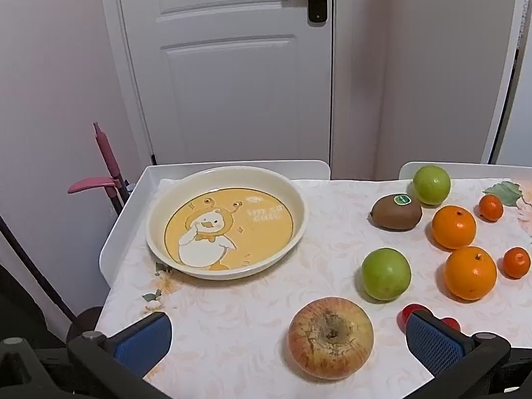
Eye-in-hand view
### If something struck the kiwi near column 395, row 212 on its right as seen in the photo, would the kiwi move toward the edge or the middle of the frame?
The middle.

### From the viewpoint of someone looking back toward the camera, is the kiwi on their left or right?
Left.

